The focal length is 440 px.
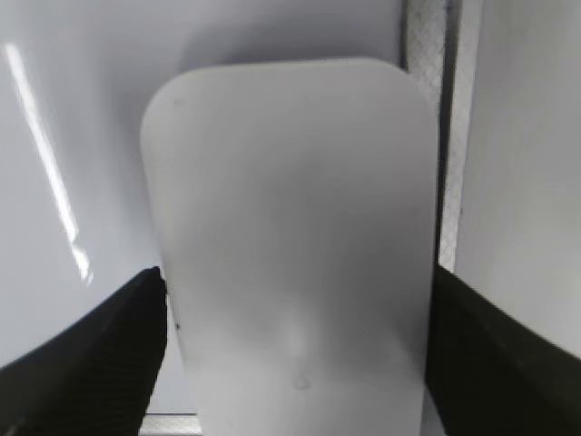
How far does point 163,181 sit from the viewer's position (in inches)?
3.67

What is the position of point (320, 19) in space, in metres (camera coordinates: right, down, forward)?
(0.007, -0.046, 0.114)

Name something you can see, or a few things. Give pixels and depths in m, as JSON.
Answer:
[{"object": "eraser", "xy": [290, 235], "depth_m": 0.096}]

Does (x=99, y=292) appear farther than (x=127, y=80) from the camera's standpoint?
Yes

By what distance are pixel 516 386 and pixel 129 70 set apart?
116 millimetres

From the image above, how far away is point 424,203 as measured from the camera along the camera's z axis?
0.09 m

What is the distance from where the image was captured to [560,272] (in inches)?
5.71

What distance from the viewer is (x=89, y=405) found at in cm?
7.6

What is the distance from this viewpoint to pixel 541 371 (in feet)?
0.24

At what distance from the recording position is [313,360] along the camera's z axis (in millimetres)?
107

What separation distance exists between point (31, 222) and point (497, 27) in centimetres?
14.9

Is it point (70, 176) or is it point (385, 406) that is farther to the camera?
point (70, 176)

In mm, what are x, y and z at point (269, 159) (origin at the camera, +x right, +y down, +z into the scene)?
(-5, -9, 91)

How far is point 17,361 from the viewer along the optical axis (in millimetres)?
76

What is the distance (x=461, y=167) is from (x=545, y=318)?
7.0cm

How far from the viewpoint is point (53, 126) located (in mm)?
131

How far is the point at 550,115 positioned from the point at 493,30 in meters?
0.03

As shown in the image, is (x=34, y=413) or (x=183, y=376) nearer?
(x=34, y=413)
